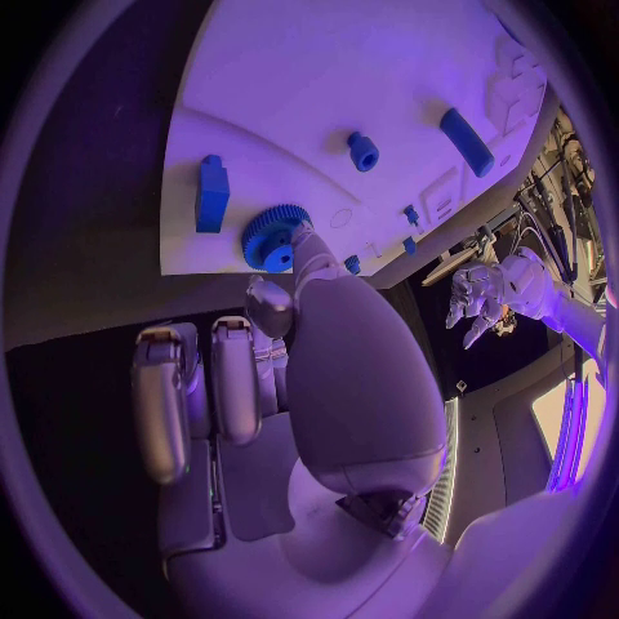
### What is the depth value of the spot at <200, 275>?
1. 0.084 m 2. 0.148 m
2

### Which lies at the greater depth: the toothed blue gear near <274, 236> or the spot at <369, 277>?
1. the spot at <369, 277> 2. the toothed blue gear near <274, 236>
1

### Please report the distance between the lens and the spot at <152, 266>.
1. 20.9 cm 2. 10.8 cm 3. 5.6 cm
2

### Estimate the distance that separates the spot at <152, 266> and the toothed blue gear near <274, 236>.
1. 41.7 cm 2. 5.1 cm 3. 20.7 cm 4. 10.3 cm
4

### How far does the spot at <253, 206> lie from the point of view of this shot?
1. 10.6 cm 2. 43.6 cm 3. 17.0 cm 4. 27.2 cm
1

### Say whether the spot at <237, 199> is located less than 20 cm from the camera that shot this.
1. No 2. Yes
2

